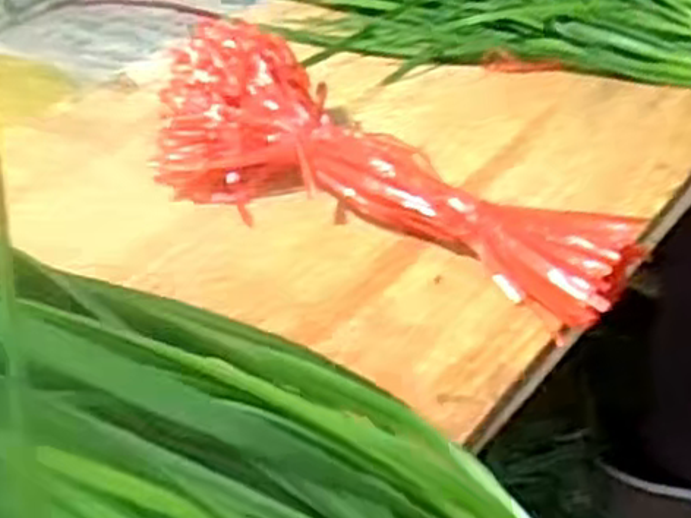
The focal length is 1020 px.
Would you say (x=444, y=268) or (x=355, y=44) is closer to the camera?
(x=444, y=268)

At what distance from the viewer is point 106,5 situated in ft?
5.713

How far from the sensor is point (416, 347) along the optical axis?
1.659 ft

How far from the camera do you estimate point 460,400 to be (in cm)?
46.7

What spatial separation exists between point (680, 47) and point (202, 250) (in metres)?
0.363

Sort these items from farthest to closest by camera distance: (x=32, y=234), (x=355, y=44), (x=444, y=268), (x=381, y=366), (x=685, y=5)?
(x=355, y=44), (x=685, y=5), (x=32, y=234), (x=444, y=268), (x=381, y=366)

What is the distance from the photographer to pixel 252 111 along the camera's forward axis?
0.624m

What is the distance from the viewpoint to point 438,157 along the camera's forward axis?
67.1 cm

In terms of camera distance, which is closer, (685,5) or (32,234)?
(32,234)

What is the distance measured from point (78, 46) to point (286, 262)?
1.116 meters

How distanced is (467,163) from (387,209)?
100 millimetres

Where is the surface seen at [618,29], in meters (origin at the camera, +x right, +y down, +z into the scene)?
(0.199, -0.167, 0.740)

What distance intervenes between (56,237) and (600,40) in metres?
0.411

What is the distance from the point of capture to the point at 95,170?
689 mm

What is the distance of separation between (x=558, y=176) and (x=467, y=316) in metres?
0.155

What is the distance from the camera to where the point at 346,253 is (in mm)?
581

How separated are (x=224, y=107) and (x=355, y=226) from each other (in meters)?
0.110

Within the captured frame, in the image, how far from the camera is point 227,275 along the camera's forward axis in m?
0.577

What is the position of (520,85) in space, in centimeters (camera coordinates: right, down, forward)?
(12.9, -12.8, 75.3)

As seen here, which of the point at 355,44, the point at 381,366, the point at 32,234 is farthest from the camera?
the point at 355,44

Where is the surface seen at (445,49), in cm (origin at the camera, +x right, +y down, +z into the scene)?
(7.7, -16.1, 78.4)

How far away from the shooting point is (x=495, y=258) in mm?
531
